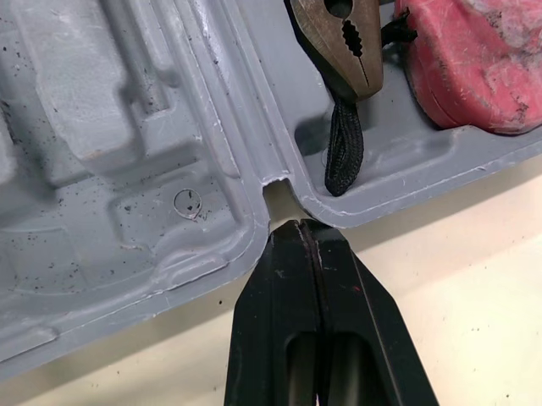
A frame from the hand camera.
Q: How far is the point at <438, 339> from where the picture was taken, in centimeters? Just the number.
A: 12
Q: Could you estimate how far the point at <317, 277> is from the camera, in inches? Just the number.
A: 3
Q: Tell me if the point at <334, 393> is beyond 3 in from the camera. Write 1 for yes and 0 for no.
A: 0
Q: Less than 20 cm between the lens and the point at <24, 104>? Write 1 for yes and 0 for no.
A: 1
